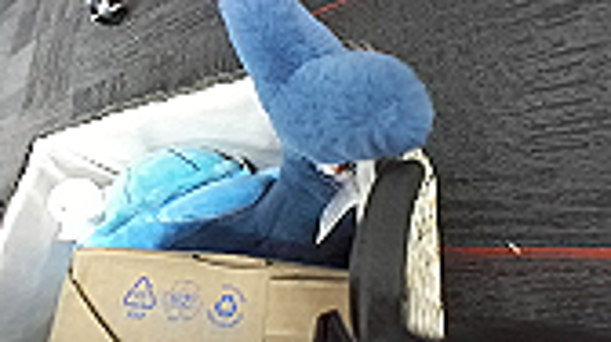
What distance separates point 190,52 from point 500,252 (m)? About 0.560 m apart.
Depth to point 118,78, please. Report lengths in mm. It's roughly 703 mm from the lens.
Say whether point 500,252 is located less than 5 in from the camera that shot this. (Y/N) N
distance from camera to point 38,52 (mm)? Maybe 1003 mm.
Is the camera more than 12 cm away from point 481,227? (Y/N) Y
